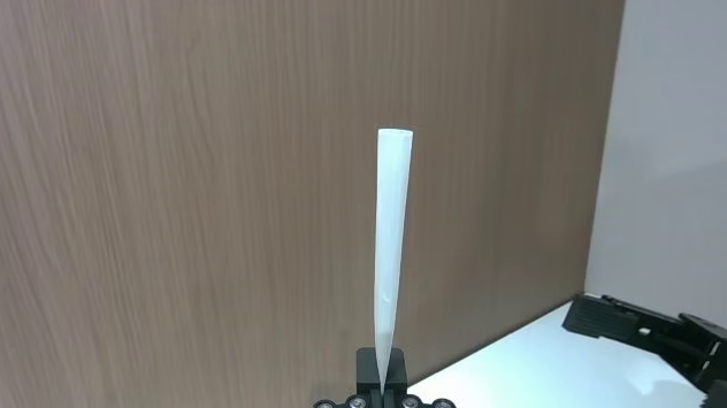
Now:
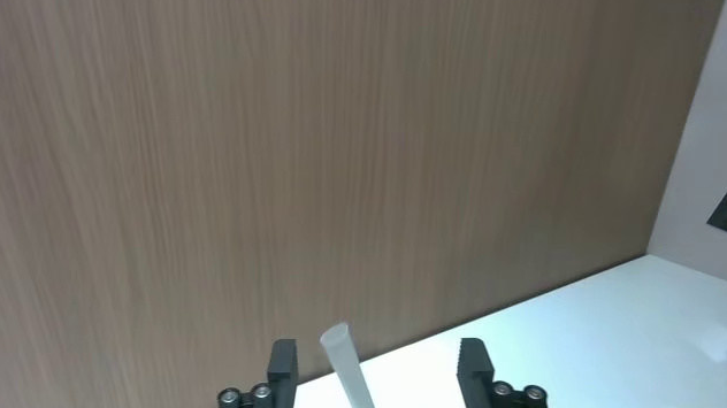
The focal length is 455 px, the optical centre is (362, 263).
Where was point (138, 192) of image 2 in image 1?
[107, 311]
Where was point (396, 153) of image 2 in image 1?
[339, 242]
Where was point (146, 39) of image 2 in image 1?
[109, 184]
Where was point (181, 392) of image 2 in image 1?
out of view
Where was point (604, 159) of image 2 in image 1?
[531, 216]
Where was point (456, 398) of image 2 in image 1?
out of view
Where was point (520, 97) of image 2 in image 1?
[446, 178]
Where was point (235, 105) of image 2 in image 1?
[190, 225]
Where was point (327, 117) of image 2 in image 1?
[273, 222]
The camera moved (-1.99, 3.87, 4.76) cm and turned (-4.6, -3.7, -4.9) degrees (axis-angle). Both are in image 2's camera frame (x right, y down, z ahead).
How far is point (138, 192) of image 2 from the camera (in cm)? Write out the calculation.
Match in image 1: (107, 311)
Lens distortion: small
Corrected for the turn = (107, 311) rotated by (4.6, 3.7, 4.9) degrees = (144, 253)
Shift in y = 253 − 192 = 61 px
Pixels from centre = 253 − 263 = -10 px
Depth = (focal length × move down − pixels from centre × move ahead) ÷ shift = (455 × 3.87 − (-10) × 4.76) ÷ 61 = (1760.85 − (-47.6)) ÷ 61 = 1808.45 ÷ 61 = 29.6 cm
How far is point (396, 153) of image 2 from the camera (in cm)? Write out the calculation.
Match in image 1: (339, 242)
Lens distortion: small
Corrected for the turn = (339, 242) rotated by (4.6, 3.7, 4.9) degrees = (372, 205)
Shift in y = 205 − 153 = 52 px
Pixels from centre = 205 − 263 = -58 px
Depth = (focal length × move down − pixels from centre × move ahead) ÷ shift = (455 × 3.87 − (-58) × 4.76) ÷ 52 = (1760.85 − (-276.08)) ÷ 52 = 2036.93 ÷ 52 = 39.2 cm
